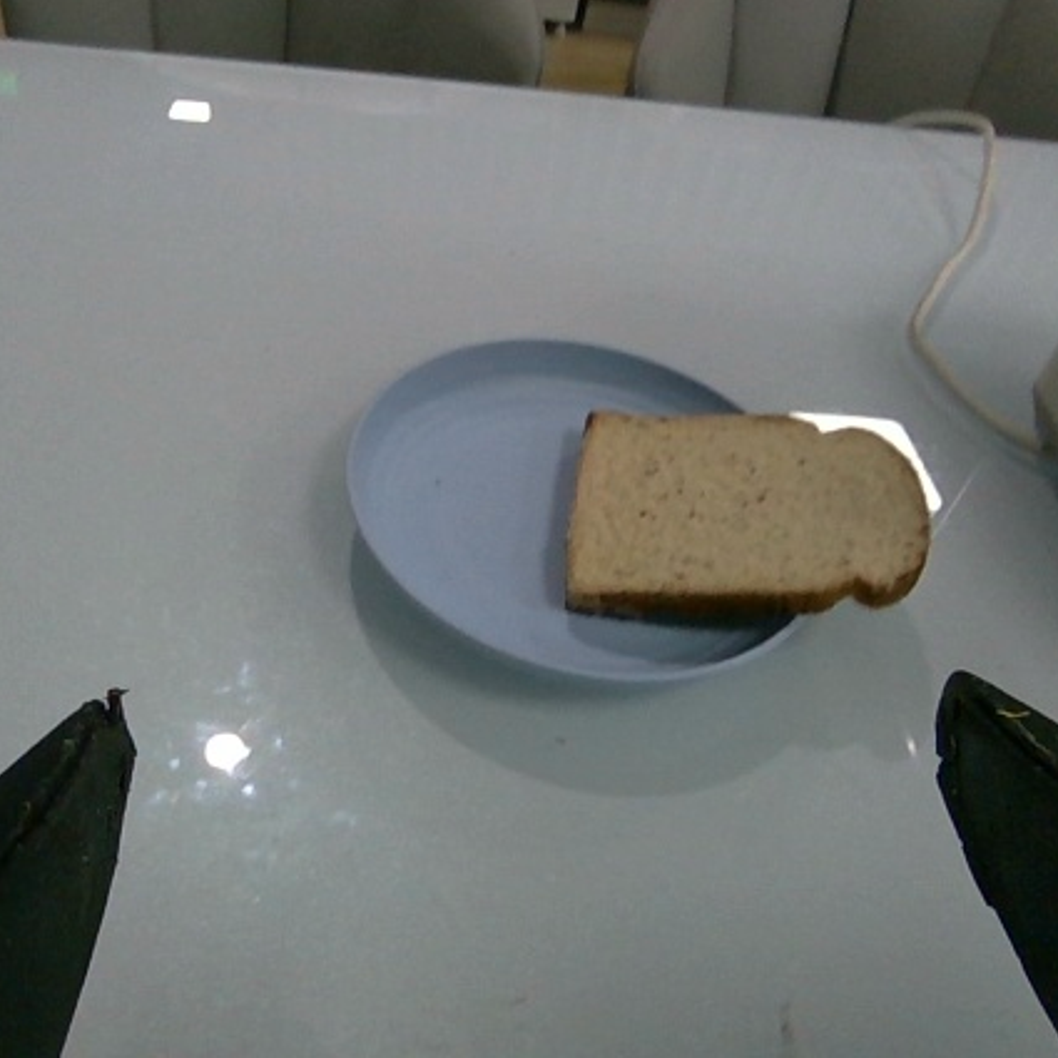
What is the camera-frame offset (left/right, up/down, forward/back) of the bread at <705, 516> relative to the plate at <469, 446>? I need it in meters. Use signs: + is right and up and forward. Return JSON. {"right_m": 0.089, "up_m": -0.029, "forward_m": -0.065}
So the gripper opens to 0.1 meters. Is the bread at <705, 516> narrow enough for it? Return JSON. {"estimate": false}
